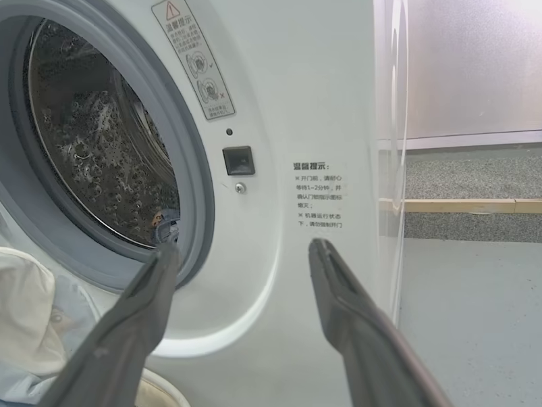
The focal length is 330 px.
Prompt: Am I right that the point at 285,341 is closer to the camera than the point at 133,194, or not? Reply YES or NO.
Response: YES.

Prompt: The point at 463,367 — depth? (in mm) A rough figure will do.
Response: Roughly 591 millimetres.

Prompt: Where along the depth axis is the point at 123,236, counting from the camera? (in mm) A rough figure will do.
Response: Roughly 459 millimetres.

